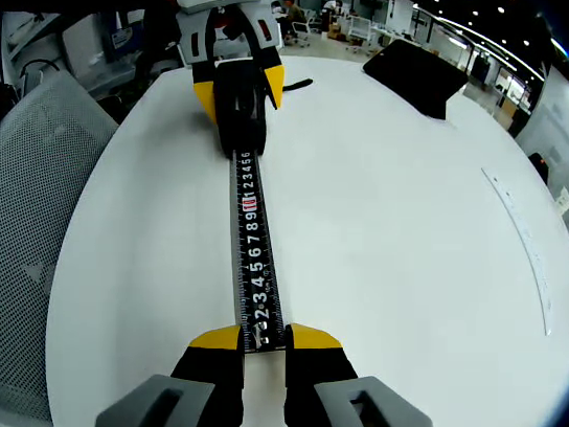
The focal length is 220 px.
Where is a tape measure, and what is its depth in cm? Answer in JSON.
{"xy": [262, 321], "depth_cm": 11.7}
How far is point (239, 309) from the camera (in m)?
0.133
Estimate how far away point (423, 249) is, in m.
0.153
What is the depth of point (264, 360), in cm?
11.5
